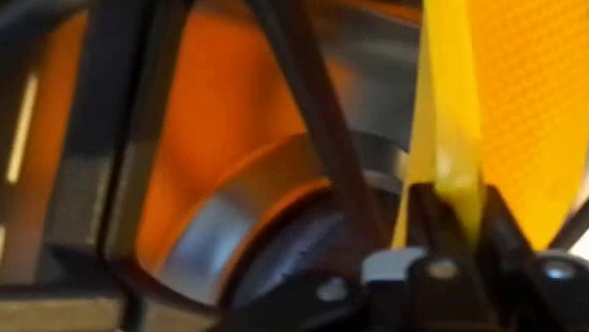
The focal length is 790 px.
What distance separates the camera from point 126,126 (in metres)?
0.20

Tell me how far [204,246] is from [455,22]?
0.372ft

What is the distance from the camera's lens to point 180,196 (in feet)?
0.79

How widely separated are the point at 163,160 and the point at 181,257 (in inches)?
1.44

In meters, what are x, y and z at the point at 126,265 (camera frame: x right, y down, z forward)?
(-0.043, 0.026, 0.203)

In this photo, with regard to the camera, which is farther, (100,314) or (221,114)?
(221,114)

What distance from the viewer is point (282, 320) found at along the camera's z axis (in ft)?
0.37

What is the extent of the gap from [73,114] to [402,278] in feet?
0.34

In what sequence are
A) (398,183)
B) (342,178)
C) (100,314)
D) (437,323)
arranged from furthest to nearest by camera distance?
1. (398,183)
2. (342,178)
3. (100,314)
4. (437,323)

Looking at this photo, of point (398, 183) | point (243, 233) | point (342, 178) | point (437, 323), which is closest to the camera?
point (437, 323)

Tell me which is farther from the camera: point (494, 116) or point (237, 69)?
point (237, 69)

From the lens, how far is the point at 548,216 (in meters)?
0.21

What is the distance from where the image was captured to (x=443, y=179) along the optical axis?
0.16 m

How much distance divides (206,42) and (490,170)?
3.73 inches

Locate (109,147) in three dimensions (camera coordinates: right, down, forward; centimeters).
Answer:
(-4.7, -0.5, 20.0)

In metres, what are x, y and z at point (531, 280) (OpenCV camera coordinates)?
(0.038, 0.018, 0.124)

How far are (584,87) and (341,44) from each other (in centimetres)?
9.5

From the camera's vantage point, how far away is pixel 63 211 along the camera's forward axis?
0.20m

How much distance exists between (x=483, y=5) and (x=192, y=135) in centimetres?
10.0

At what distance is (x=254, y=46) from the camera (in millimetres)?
250

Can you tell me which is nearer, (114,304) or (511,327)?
(511,327)

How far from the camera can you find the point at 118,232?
0.20 metres

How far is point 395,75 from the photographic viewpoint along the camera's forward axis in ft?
1.01
